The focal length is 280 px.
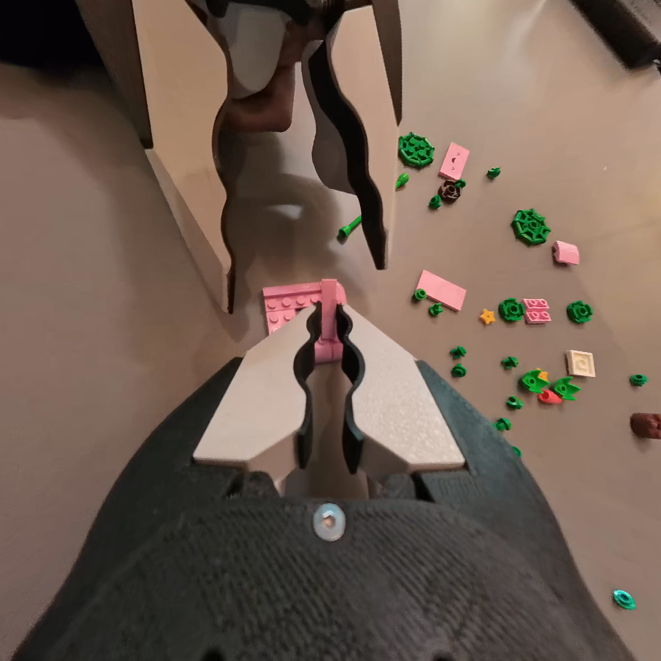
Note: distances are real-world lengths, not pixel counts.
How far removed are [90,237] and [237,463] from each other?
0.541ft

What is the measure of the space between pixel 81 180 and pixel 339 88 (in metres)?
0.156

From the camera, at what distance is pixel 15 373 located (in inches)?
5.20

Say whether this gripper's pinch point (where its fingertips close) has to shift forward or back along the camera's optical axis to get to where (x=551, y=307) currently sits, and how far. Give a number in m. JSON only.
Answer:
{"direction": "forward", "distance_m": 0.043}

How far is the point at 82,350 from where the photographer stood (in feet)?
0.458

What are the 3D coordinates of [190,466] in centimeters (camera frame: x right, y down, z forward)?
(-3.2, 3.1, 6.3)

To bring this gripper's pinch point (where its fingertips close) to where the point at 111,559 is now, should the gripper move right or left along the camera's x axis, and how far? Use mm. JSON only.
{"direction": "left", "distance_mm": 38}

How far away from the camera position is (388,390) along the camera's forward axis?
0.271 ft

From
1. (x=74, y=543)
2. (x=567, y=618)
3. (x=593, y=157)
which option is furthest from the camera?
(x=593, y=157)

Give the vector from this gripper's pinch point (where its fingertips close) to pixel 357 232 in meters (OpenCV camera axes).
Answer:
(0.018, -0.050, 0.031)

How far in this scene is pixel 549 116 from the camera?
0.245m

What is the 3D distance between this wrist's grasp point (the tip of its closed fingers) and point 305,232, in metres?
0.056

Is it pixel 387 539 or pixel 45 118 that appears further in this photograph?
pixel 45 118

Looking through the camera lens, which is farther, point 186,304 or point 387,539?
point 186,304

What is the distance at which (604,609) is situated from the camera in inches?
5.96

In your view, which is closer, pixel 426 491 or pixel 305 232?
pixel 426 491

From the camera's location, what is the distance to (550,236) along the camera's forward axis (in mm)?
211

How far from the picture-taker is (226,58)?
0.091 meters

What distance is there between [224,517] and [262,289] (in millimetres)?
129

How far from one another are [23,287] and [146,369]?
7.5 cm

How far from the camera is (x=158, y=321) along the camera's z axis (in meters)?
0.149

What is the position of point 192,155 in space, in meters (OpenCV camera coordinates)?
(-0.047, -0.060, 0.095)

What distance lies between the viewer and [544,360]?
0.603ft

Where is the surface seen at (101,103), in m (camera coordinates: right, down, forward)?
(-0.144, -0.142, 0.174)

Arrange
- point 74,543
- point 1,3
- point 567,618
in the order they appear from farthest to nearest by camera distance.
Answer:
point 1,3
point 74,543
point 567,618

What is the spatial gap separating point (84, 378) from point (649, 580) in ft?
1.075

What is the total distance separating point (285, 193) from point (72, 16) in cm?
15.4
